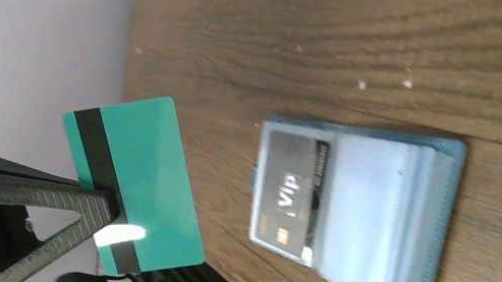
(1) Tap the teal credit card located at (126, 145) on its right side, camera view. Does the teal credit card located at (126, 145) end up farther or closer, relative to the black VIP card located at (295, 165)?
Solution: farther
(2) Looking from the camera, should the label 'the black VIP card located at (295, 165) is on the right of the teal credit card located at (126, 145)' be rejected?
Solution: no
